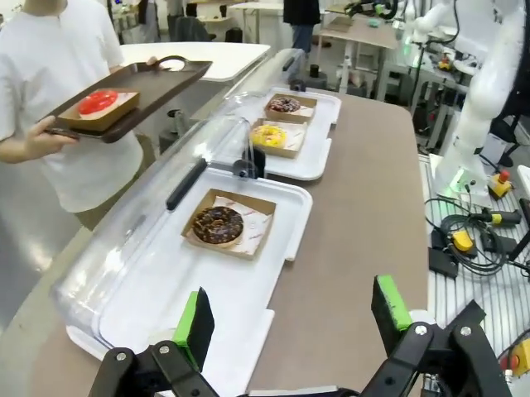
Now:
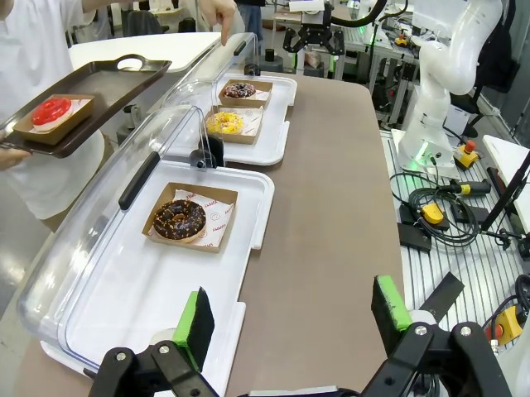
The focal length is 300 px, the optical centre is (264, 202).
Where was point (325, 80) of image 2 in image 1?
[368, 100]
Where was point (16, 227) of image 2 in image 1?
[49, 215]
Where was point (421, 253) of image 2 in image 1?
[447, 279]
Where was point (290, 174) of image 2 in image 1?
[328, 190]
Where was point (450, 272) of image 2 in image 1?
[473, 300]
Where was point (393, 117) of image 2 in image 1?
[432, 141]
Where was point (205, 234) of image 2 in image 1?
[242, 241]
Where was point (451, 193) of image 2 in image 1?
[482, 222]
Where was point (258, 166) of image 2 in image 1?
[298, 180]
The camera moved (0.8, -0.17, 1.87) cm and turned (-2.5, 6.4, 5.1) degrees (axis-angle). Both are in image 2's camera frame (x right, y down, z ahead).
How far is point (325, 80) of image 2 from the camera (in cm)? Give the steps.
Match in image 1: (368, 100)
Lens distortion: too large to triangulate
Estimated depth ~ 99.6 cm
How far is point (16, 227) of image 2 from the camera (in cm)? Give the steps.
Match in image 1: (49, 215)
Lens distortion: too large to triangulate
Estimated depth ~ 150.4 cm
